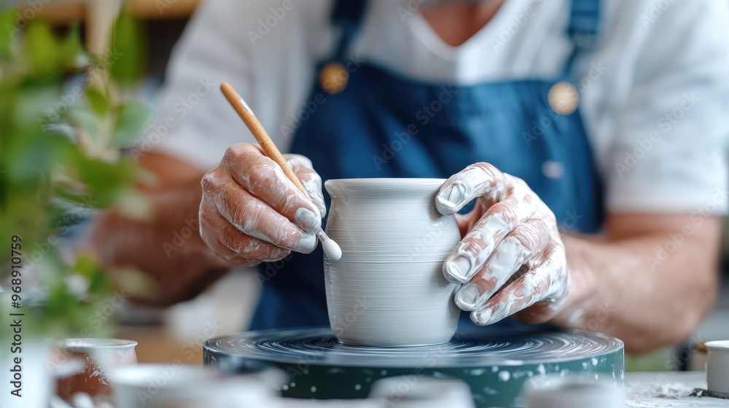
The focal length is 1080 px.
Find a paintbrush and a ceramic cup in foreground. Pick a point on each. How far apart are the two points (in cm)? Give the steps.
Paintbrush: at (275, 158), depth ~ 70.1 cm
Ceramic cup in foreground: at (390, 263), depth ~ 65.8 cm
Difference in the image plane ~ 9.9 cm
Depth difference = 70.1 - 65.8 = 4.3 cm
Total distance = sqrt(difference in the image plane**2 + depth difference**2) = sqrt(9.9**2 + 4.3**2) = 10.8 cm
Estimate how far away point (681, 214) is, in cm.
97.5
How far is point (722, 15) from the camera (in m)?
0.99
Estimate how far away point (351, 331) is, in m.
0.68
